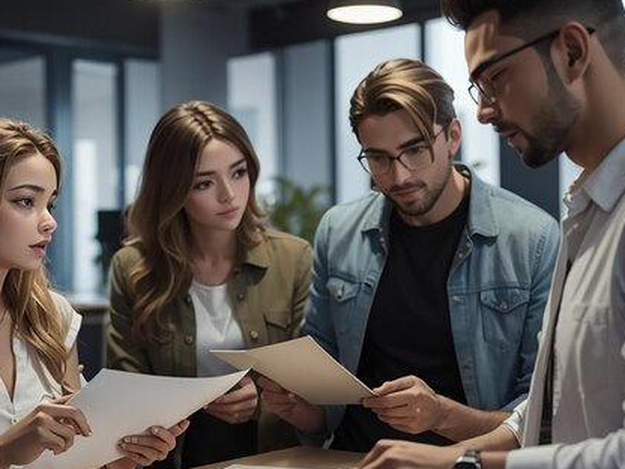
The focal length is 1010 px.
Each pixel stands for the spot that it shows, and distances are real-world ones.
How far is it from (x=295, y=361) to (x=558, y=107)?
754 millimetres

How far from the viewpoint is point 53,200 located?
215cm

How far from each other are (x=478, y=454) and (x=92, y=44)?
832 cm

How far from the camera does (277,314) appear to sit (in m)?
2.71

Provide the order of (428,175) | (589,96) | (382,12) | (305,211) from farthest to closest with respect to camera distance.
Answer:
(305,211)
(382,12)
(428,175)
(589,96)

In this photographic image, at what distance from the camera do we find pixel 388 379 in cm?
242

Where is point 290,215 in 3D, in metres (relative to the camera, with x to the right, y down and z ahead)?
(-0.18, -0.15, 8.29)

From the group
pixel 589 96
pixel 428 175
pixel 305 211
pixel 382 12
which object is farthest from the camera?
pixel 305 211

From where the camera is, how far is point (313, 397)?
2.11 meters

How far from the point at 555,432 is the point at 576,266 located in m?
0.26

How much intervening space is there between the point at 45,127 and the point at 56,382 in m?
7.30

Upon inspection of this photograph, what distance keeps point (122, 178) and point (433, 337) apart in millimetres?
7487

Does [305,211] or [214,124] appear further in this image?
[305,211]

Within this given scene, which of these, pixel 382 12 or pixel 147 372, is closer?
pixel 147 372

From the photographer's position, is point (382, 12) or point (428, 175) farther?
point (382, 12)

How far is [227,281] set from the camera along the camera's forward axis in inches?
107

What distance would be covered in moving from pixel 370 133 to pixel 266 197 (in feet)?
20.4

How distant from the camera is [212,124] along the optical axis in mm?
2705

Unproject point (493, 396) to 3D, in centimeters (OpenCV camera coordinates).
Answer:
(41, 37, 230)

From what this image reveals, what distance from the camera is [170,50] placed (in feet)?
30.4

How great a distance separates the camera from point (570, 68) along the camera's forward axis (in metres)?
1.48

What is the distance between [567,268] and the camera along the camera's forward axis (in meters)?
1.64

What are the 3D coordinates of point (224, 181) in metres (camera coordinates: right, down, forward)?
(-0.23, -0.14, 2.67)
